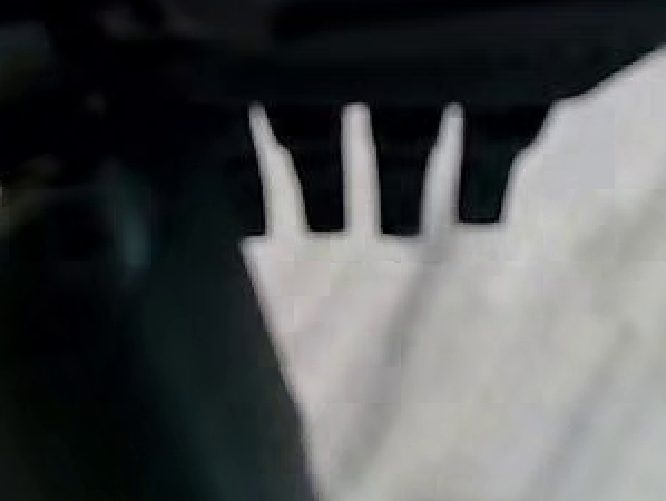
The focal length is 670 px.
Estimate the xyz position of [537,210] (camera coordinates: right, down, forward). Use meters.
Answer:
(0.196, -0.038, 0.625)

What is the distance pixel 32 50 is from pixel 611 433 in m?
0.60

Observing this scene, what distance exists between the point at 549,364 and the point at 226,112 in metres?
0.56

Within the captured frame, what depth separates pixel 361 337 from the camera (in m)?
0.62

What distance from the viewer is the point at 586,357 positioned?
1.912ft

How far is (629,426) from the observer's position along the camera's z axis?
1.848 ft

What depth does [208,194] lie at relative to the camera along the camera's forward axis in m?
0.07

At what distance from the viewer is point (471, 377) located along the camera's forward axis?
592mm

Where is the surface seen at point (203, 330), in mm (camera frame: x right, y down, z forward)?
(-12, 8, 65)

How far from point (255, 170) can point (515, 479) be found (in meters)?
0.51

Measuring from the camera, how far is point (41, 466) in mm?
59

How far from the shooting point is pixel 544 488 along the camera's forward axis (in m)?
0.56

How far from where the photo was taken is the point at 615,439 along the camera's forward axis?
56.2 cm

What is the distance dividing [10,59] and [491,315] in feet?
1.90

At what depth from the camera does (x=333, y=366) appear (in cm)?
61.5

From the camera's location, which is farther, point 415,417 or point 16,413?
point 415,417

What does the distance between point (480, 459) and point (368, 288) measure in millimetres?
182

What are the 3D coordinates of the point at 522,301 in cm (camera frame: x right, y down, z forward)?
(17.4, 4.7, 60.3)

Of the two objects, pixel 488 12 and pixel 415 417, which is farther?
pixel 415 417

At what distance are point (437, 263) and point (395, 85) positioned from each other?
0.56 metres

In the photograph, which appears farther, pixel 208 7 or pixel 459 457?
pixel 459 457
